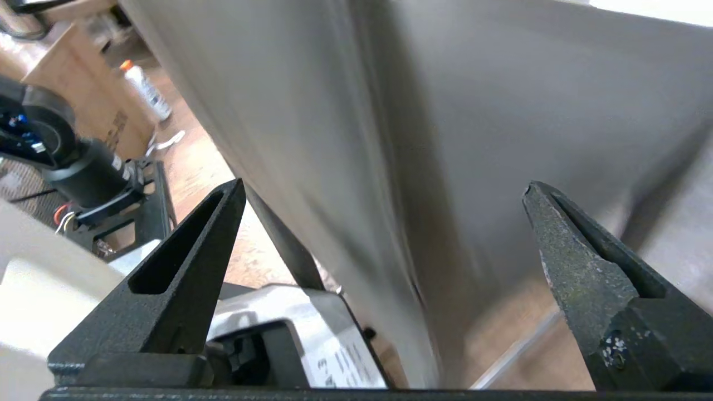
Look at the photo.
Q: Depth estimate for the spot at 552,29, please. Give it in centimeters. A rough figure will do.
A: The depth is 37 cm.
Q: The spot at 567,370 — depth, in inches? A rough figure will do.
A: Looks like 26 in.
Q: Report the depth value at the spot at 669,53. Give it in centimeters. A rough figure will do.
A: Roughly 30 cm.
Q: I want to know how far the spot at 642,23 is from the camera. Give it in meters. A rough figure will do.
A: 0.34 m, roughly.
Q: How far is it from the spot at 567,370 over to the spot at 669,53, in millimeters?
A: My estimate is 570 mm.
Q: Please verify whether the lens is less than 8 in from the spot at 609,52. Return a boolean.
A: False
